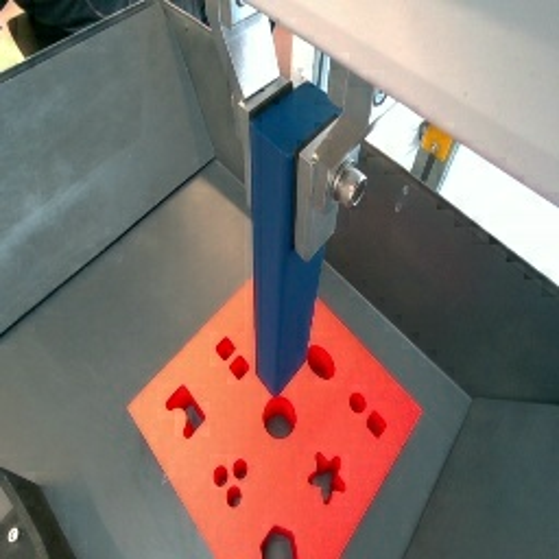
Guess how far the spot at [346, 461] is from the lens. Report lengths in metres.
0.350

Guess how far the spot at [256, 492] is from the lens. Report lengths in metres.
0.335

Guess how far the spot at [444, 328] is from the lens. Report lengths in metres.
0.428

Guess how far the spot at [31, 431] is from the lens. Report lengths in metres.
0.400

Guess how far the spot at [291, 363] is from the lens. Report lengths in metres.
0.224

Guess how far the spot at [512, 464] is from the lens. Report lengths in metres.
0.352

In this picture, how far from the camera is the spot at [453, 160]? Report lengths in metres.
0.425

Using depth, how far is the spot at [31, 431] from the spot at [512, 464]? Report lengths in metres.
0.538

